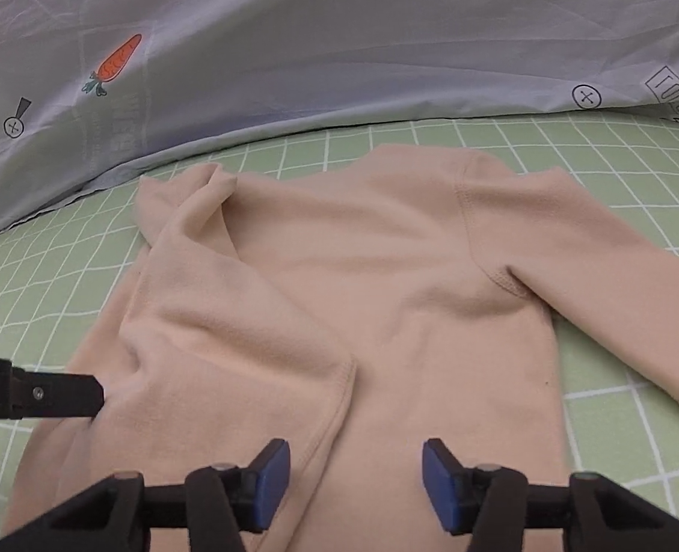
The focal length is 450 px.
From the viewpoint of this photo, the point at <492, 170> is 0.280 metres away.
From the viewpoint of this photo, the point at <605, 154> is 0.319 metres away.
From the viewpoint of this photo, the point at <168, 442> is 0.152 metres away.
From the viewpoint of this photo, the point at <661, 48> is 0.312 metres away.
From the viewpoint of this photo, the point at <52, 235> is 0.380 metres away.
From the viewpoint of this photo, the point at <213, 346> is 0.199 metres away.
